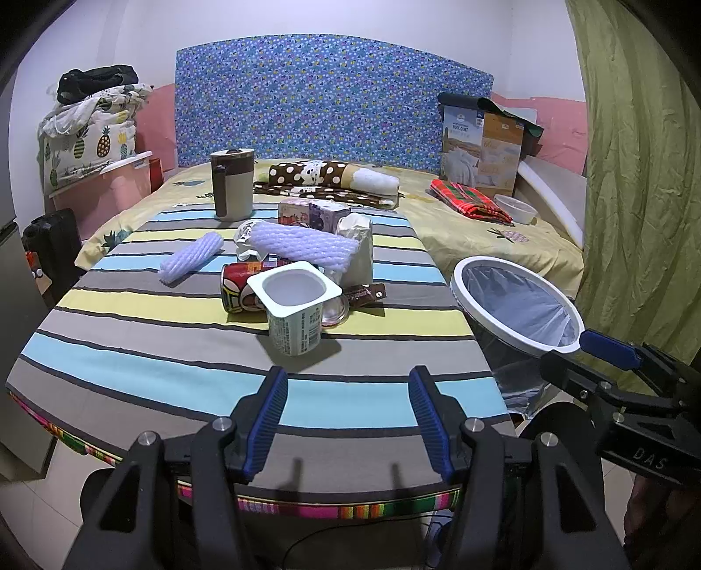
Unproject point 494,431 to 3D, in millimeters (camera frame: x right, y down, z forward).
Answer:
(47, 41, 69)

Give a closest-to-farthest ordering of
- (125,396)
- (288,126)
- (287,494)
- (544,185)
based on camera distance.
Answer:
(287,494) → (125,396) → (544,185) → (288,126)

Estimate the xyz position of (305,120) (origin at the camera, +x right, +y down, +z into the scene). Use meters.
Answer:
(-0.234, -1.024, 1.267)

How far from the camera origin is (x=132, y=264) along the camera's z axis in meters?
0.33

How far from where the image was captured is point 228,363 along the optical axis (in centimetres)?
21.6

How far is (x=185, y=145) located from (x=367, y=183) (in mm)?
1244

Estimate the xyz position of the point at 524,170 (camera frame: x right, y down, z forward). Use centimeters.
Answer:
(97.0, -71.8, 111.6)

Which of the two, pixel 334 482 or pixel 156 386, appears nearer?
pixel 334 482

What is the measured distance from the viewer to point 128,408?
0.16 meters

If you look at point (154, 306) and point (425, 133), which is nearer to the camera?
point (154, 306)

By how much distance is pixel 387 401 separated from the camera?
0.20m

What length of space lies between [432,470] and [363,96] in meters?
1.66

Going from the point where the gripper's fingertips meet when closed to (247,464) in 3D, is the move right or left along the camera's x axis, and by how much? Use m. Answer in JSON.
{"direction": "left", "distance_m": 0.028}

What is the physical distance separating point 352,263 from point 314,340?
0.10 meters

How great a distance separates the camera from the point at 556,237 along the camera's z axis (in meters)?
0.90

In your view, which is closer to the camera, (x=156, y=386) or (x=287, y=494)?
(x=287, y=494)

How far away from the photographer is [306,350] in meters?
0.24

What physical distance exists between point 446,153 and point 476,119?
0.36 metres

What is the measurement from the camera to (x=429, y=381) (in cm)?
10.2

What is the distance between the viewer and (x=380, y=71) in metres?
1.11

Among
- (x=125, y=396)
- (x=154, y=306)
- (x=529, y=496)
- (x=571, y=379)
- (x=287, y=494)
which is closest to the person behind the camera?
(x=529, y=496)

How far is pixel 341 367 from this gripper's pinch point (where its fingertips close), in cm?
10.2

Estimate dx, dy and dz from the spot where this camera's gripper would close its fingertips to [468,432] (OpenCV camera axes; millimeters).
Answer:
(38, 6, -60)

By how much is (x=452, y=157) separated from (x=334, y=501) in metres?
1.62

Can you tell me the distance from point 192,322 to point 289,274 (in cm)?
12.0

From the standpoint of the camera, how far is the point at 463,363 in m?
0.25

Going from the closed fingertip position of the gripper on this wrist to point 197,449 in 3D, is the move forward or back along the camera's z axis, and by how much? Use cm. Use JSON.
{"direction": "back", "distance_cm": 7.0}
